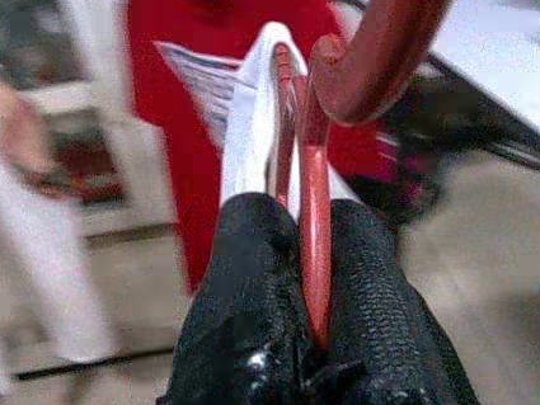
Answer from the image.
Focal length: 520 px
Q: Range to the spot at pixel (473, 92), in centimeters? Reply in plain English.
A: I'd say 43.3 centimetres.
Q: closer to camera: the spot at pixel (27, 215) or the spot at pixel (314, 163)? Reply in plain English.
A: The spot at pixel (314, 163), I think.
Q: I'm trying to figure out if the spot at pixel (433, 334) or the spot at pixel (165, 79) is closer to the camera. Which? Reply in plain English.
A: The nearer one is the spot at pixel (433, 334).
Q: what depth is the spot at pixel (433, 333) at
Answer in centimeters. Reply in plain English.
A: Roughly 6.6 centimetres from the viewpoint.
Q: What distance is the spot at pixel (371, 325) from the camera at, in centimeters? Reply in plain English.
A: Roughly 6.2 centimetres.
